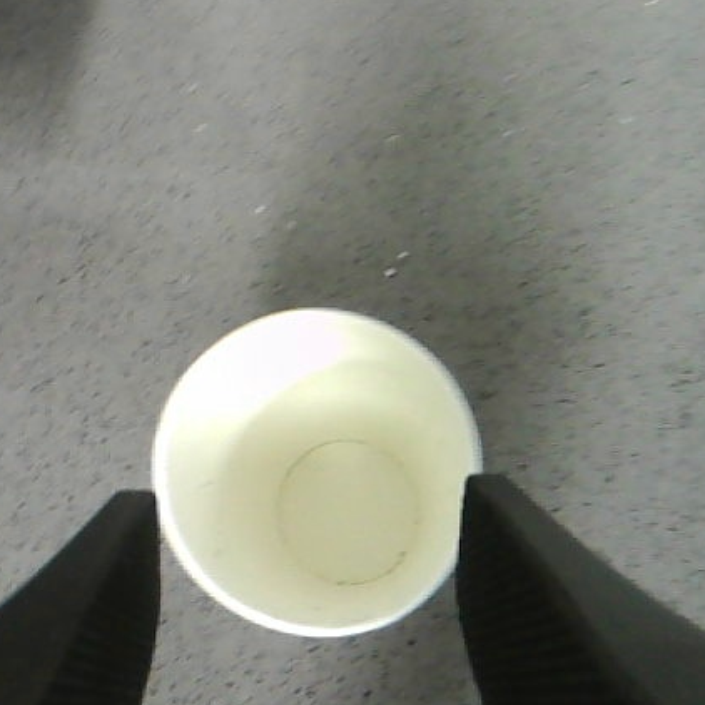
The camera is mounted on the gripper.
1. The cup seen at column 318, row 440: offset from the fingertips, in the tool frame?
0.9 cm to the right, 9.6 cm down and 19.7 cm forward
